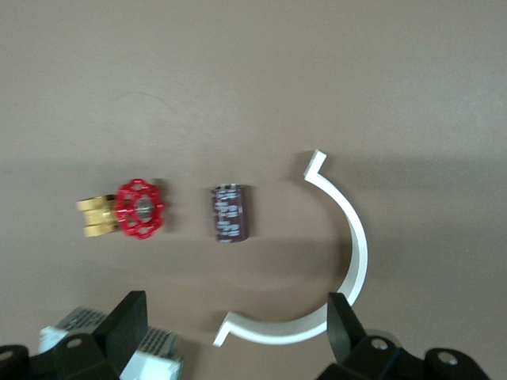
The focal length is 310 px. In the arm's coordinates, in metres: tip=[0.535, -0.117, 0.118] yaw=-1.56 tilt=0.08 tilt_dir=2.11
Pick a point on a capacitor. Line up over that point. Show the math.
Capacitor: pixel (230, 211)
Spot straight below the gripper: (254, 241)
Offset right in the image ≈ -0.019 m
Offset up in the image ≈ 0.034 m
Image right, in the arm's axes = (cos(yaw), sin(yaw)) = (cos(-1.56), sin(-1.56)) = (0.011, -1.000)
Image up, in the arm's axes = (-sin(yaw), cos(yaw)) = (1.000, 0.011)
Move = offset right × image right + offset up × image up = -0.019 × (0.011, -1.000) + 0.034 × (1.000, 0.011) = (0.034, 0.019) m
Target = tip + move = (0.535, -0.117) + (0.034, 0.019) = (0.569, -0.098) m
Length of the move = √(0.034² + 0.019²) = 0.039 m
Lined up already (within 0.02 m)? 0.039 ≥ 0.02, so no
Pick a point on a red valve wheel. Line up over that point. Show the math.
Red valve wheel: pixel (138, 205)
Spot straight below the gripper: (254, 241)
Offset right in the image ≈ -0.094 m
Offset up in the image ≈ 0.041 m
Image right, in the arm's axes = (cos(yaw), sin(yaw)) = (cos(-1.56), sin(-1.56)) = (0.011, -1.000)
Image up, in the arm's axes = (-sin(yaw), cos(yaw)) = (1.000, 0.011)
Move = offset right × image right + offset up × image up = -0.094 × (0.011, -1.000) + 0.041 × (1.000, 0.011) = (0.040, 0.094) m
Target = tip + move = (0.535, -0.117) + (0.040, 0.094) = (0.575, -0.023) m
Length of the move = √(0.040² + 0.094²) = 0.102 m
Lined up already (within 0.02 m)? 0.102 ≥ 0.02, so no
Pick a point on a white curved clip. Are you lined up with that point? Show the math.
White curved clip: pixel (298, 330)
Spot straight below the gripper: (254, 241)
Offset right in the image ≈ 0.039 m
Offset up in the image ≈ -0.079 m
Image right, in the arm's axes = (cos(yaw), sin(yaw)) = (cos(-1.56), sin(-1.56)) = (0.011, -1.000)
Image up, in the arm's axes = (-sin(yaw), cos(yaw)) = (1.000, 0.011)
Move = offset right × image right + offset up × image up = 0.039 × (0.011, -1.000) + (-0.079) × (1.000, 0.011) = (-0.079, -0.040) m
Target = tip + move = (0.535, -0.117) + (-0.079, -0.040) = (0.456, -0.157) m
Length of the move = √((-0.079)² + (-0.040)²) = 0.089 m
Lined up (within 0.02 m)? 0.089 ≥ 0.02, so no
